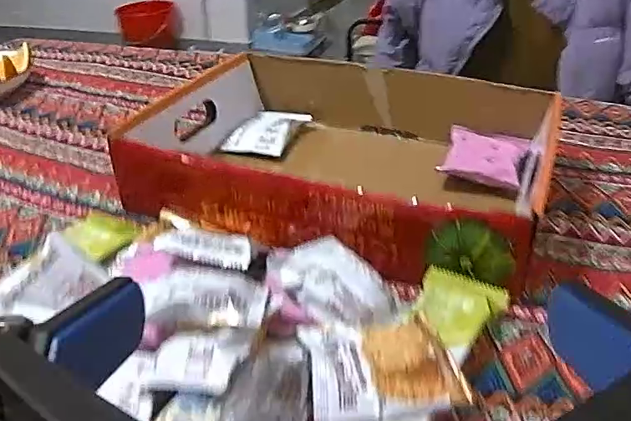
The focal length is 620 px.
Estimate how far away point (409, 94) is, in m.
0.595
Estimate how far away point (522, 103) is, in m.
0.557
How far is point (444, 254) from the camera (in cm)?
38.3
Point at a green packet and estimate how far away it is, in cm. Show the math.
Position in the image: (455, 305)
Edges: (419, 299), (486, 322)
Span in pixels = sqrt((486 - 419)^2 + (322 - 299)^2) = 71 px
Real span: about 4.3 cm
Distance from the camera = focal length * real span / span in pixels = 620 * 4.3 / 71 = 37.5 cm
